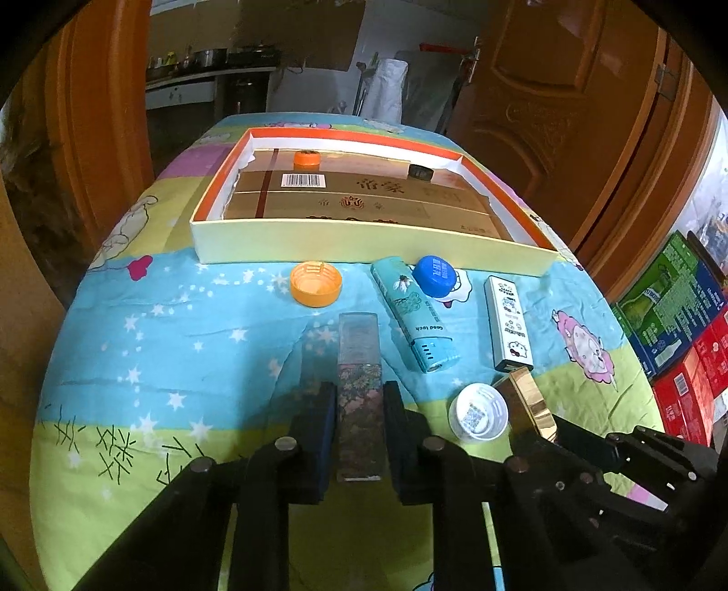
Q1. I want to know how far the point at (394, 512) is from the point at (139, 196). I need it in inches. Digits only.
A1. 13.5

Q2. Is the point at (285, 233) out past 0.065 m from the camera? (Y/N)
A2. Y.

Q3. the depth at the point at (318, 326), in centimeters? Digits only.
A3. 15.2

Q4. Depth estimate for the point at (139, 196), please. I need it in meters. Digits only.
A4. 0.204

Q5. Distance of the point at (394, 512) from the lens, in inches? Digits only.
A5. 3.9

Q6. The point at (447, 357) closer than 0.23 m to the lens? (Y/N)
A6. Y.

